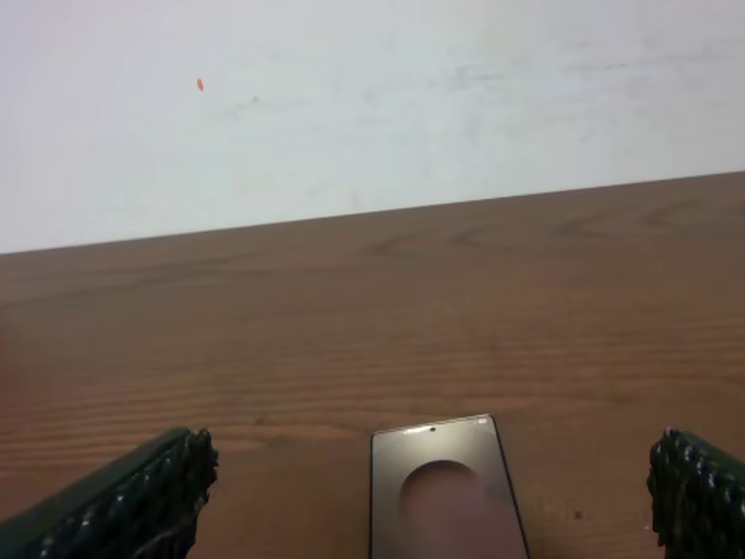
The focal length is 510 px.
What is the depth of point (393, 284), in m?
0.47
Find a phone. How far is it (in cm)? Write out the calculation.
Pixel: (445, 511)
Edges: (371, 486), (512, 486)
Size in pixels = 512 - 371 = 141 px
True size ≈ 7.8 cm
Distance = focal length × true size / size in pixels = 510 × 7.8 / 141 = 28.2 cm
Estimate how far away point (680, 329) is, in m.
0.38
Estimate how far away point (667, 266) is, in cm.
45.3
